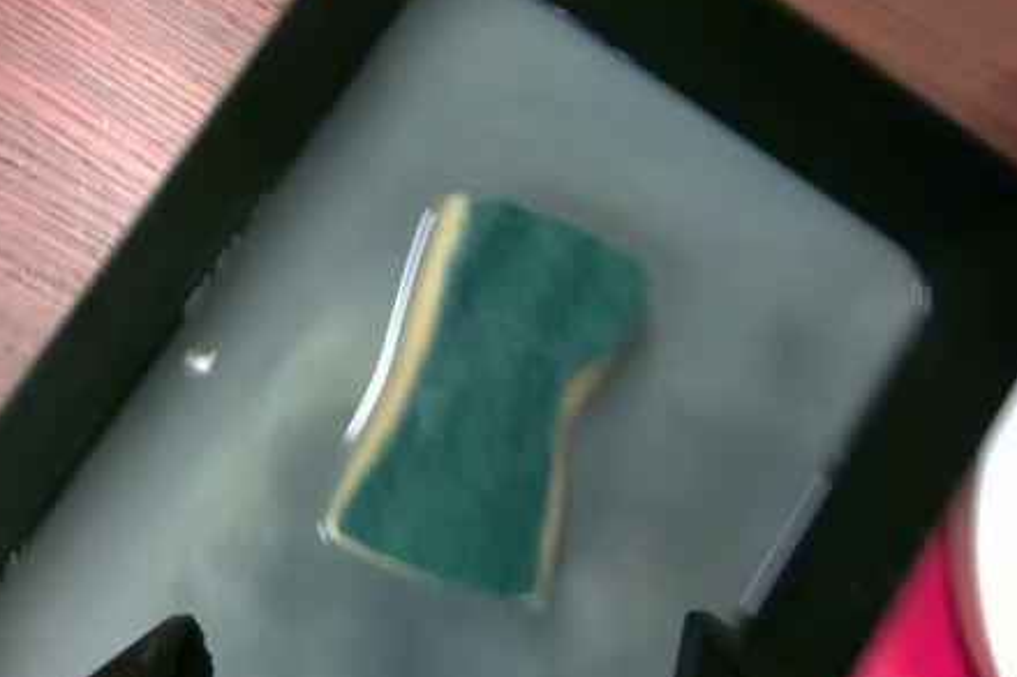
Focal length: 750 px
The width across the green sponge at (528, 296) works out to 0.045 m.
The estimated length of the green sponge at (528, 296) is 0.087 m.
